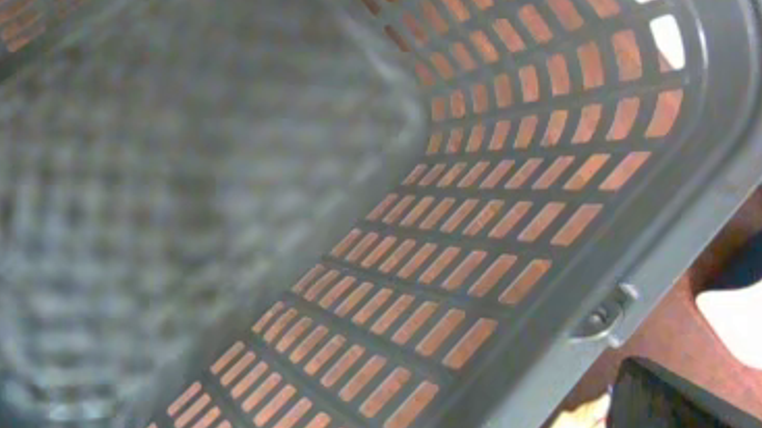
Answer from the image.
### Would a move to the left bring the gripper in line with the grey basket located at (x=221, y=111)?
[1] Yes [2] No
1

### How far ahead of the fingertips, in the direction they point, is the grey basket?
[1] 0.366 m [2] 0.220 m
1

